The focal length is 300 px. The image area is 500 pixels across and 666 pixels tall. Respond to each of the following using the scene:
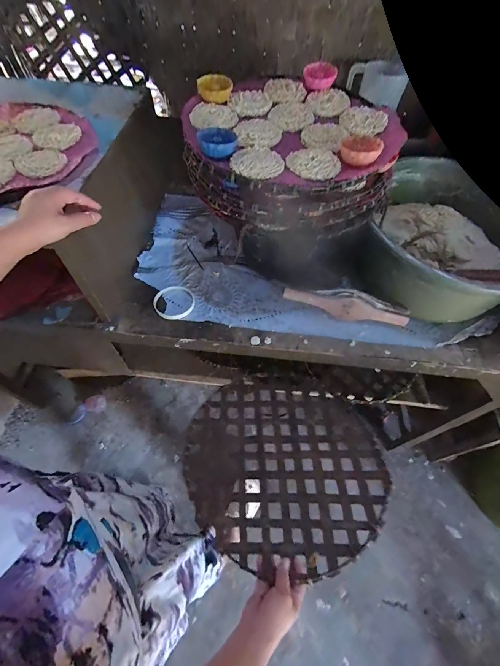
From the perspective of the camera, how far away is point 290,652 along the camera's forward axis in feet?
2.968

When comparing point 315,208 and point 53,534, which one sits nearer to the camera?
point 53,534

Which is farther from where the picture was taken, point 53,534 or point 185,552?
point 185,552

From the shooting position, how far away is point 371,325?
26.20 inches

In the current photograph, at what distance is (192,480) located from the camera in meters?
0.581

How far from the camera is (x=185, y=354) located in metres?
0.919

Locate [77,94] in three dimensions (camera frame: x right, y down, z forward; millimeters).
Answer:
(-384, -531, 668)

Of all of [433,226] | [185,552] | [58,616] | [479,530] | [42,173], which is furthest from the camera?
[479,530]

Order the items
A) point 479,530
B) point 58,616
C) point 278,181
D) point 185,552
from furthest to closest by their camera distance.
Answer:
point 479,530
point 185,552
point 278,181
point 58,616

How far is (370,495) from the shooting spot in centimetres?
54.7

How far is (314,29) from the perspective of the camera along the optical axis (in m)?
0.714

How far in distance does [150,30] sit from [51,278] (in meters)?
0.680

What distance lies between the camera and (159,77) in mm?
857

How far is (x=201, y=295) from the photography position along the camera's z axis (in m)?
0.697

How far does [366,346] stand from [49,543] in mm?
579

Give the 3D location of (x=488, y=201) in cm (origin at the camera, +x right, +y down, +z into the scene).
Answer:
(58.8, -32.5, 74.0)

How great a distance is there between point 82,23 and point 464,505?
2.006 m

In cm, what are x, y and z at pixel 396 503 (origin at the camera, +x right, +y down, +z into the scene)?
(55.0, 63.9, 112.4)

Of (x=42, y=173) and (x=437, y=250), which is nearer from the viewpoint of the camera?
(x=42, y=173)

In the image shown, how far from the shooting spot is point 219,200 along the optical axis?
49.2cm

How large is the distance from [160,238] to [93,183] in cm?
26.2

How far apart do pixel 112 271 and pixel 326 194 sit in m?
0.516

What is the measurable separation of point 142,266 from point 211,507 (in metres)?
0.551
